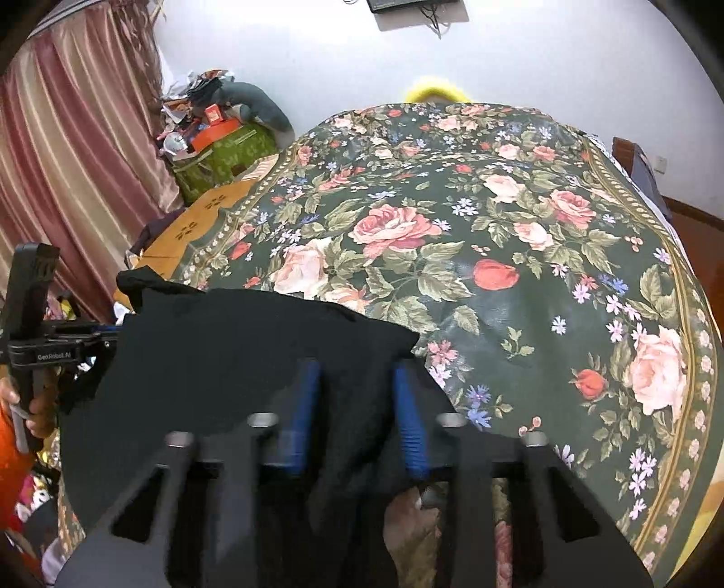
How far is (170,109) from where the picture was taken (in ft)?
3.842

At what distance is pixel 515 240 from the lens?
167mm

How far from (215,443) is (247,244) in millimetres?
257

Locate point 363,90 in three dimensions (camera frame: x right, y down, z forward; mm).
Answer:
(48, -1034, 1088)

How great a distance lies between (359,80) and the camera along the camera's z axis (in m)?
1.051

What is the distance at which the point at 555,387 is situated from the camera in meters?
0.109

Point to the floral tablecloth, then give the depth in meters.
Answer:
(497,253), 0.158 meters

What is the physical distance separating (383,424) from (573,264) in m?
0.159

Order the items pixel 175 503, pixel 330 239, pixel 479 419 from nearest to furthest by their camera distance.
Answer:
pixel 175 503 < pixel 479 419 < pixel 330 239

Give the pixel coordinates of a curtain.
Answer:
(67, 135)

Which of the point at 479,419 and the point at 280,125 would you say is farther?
the point at 280,125

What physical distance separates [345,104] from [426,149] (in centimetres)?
105.1

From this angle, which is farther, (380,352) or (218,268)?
(218,268)

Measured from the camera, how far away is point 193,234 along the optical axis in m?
0.602

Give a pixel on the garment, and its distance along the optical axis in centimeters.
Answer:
[235, 353], 14.5 centimeters

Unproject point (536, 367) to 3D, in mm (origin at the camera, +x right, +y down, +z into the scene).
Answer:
(94, 34, 118)

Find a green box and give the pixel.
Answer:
(226, 154)

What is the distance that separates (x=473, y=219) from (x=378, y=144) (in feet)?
1.233

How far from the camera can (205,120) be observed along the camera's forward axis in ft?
3.723

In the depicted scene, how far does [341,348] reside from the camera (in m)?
0.127

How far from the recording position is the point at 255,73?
1.131m
